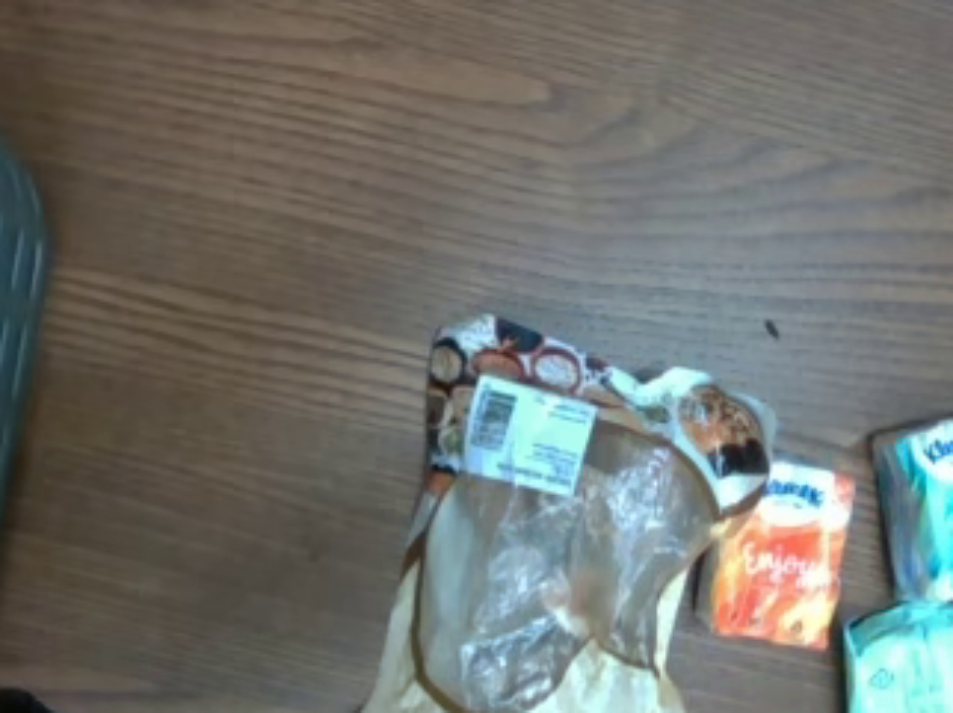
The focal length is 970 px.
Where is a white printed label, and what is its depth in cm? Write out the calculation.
Position in the image: (528, 427)
Edge pixels: (467, 421), (585, 451)
Span in the image = √((585 − 467)² + (451 − 421)²) = 122 px
Physical span ≈ 4.8 cm
Distance = focal length × physical span / span in the image = 970 × 4.8 / 122 = 38.2 cm
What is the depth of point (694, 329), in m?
0.419
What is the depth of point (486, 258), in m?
0.411
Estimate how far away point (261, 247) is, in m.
0.403
